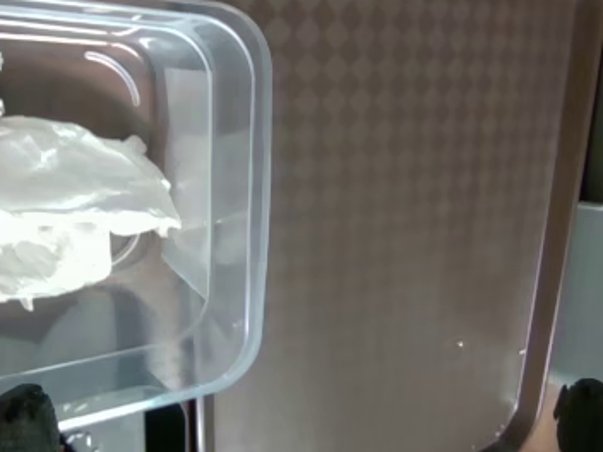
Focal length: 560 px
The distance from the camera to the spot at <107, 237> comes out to 0.233 metres.
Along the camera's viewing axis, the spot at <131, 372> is 0.200 metres out.
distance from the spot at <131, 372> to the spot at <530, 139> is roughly 0.315 metres
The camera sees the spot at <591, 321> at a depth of 0.436 metres.
